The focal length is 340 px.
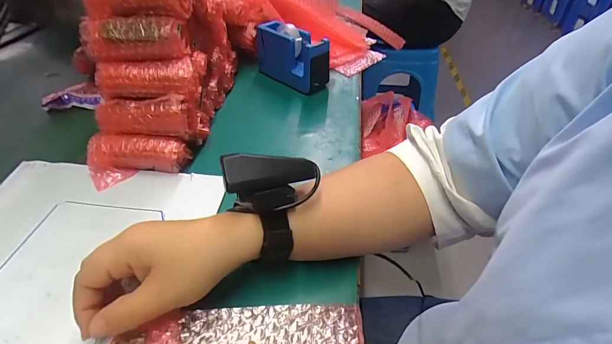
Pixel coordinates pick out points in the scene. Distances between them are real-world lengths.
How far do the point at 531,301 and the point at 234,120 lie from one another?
15.65 inches

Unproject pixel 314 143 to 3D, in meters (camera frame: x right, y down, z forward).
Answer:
(0.011, -0.037, 0.445)

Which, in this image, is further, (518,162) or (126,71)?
(126,71)

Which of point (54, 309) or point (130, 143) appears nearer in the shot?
point (54, 309)

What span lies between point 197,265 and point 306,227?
0.086 m

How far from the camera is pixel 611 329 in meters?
0.159

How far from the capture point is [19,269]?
0.984ft

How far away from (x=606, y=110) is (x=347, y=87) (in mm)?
399

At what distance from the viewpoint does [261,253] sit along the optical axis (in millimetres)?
268

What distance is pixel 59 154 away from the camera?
19.73 inches

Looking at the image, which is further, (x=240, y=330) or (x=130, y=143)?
(x=130, y=143)

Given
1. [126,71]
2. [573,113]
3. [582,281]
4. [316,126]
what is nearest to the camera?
[582,281]

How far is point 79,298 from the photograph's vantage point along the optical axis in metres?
0.230

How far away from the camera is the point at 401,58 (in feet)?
4.192

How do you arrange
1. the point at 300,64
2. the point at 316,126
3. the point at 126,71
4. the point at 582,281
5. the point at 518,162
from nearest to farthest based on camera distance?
the point at 582,281, the point at 518,162, the point at 126,71, the point at 316,126, the point at 300,64

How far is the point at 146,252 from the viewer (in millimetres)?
233

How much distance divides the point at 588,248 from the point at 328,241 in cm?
16.8

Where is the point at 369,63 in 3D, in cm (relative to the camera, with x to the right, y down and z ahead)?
(11.6, -19.8, 61.8)

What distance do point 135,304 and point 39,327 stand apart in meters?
0.100

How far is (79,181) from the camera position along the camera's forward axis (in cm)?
38.0

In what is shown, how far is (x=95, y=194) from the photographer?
1.200ft

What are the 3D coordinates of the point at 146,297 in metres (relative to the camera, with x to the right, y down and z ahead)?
(-0.109, 0.085, 0.230)

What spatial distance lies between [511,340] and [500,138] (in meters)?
0.147
